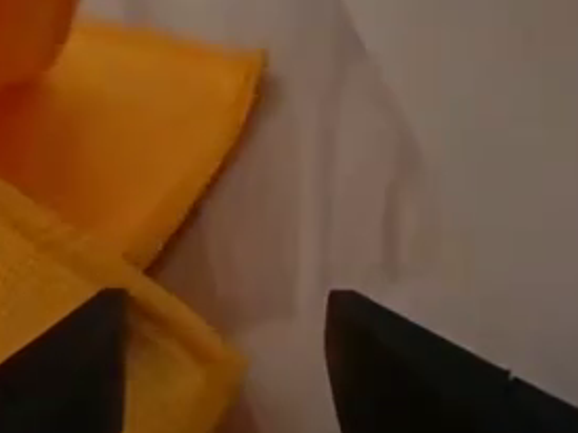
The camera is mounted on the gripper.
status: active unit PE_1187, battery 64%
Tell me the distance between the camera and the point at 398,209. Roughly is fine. about 13 cm
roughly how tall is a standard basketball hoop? the rim is about 10 feet, or roughly 3 metres, off the ground.
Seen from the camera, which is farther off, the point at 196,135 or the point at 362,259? the point at 196,135
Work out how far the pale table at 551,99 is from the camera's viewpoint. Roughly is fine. about 14 cm
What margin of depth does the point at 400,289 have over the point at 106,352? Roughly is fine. about 4 cm
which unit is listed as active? PE_1187
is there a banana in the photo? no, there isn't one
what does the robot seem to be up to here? it seems to be handling or folding some fabric on a surface.
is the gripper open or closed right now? it's open
